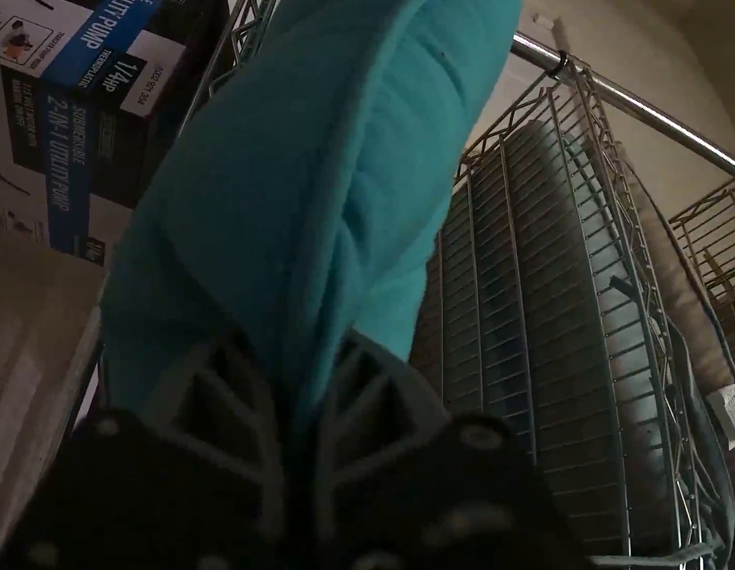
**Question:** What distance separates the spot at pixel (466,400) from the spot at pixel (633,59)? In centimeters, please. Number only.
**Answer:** 207.9

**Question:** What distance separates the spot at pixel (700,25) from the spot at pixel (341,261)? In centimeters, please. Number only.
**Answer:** 336.1

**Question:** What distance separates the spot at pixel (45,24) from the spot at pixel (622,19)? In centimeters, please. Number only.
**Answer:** 263.2

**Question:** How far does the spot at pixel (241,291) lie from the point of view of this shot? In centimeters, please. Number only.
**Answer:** 10.3

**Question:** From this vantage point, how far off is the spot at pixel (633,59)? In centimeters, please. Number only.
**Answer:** 203.2

